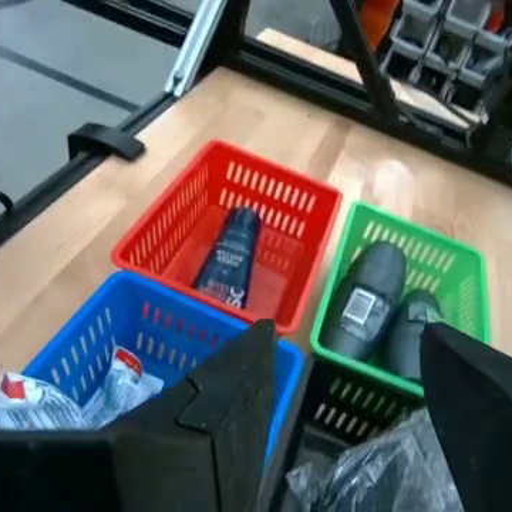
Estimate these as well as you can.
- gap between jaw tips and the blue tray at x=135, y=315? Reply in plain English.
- 185 mm from the fingertips.
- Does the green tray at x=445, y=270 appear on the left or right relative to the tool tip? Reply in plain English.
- Right, I think.
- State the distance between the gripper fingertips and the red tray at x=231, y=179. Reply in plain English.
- Distance is 286 mm.
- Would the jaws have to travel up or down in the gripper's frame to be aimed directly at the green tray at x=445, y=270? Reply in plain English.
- It's down in the gripper's frame.
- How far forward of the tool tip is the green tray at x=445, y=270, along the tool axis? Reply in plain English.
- Roughly 249 mm.
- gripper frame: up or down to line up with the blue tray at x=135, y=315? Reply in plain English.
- The gripper should go down.
